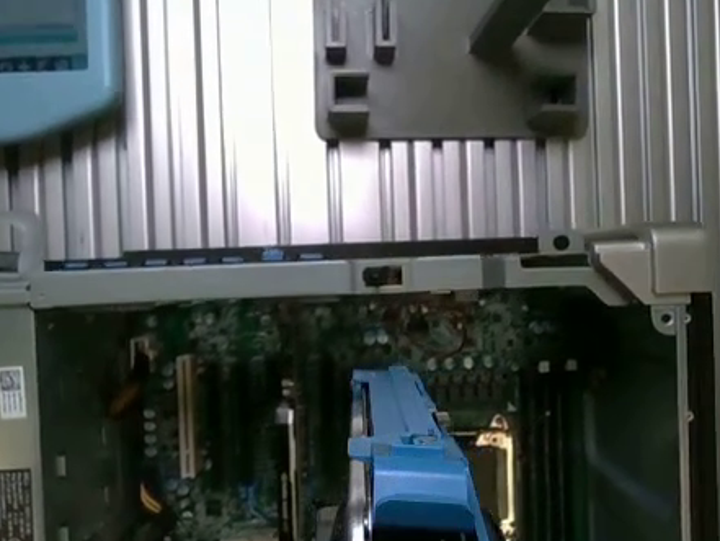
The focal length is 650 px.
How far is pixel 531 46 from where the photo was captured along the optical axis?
1.607 feet

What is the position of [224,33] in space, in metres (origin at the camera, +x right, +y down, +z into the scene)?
(-0.102, -0.178, 0.482)

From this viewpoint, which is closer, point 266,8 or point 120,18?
point 120,18

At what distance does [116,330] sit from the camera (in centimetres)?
43.1

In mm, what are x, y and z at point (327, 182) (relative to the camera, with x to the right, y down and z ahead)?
(-25, -66, 487)

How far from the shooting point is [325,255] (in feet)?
1.505

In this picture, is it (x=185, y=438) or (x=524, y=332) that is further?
(x=524, y=332)

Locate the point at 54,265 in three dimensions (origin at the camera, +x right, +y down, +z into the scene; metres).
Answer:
(-0.223, -0.004, 0.464)

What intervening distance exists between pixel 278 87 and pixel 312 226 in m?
0.108

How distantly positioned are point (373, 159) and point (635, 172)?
0.671 feet

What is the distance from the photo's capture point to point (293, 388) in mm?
398

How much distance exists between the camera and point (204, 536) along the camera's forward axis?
462 mm

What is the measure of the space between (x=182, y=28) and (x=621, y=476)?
0.444 metres

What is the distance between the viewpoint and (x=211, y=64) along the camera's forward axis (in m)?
0.481

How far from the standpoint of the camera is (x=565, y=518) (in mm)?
474

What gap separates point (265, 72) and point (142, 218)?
0.142 m

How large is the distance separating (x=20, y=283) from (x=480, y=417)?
0.320m

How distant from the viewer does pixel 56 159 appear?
47.3cm

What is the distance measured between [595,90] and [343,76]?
20.1 cm

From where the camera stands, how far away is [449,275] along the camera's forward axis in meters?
0.320
